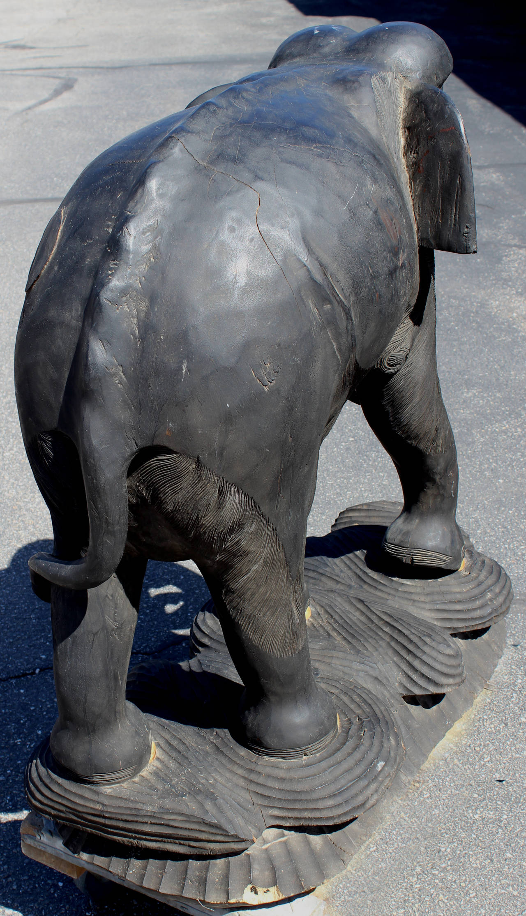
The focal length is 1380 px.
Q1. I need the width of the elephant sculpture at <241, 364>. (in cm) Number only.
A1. 59.5

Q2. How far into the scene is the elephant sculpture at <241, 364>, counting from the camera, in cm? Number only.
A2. 174.5

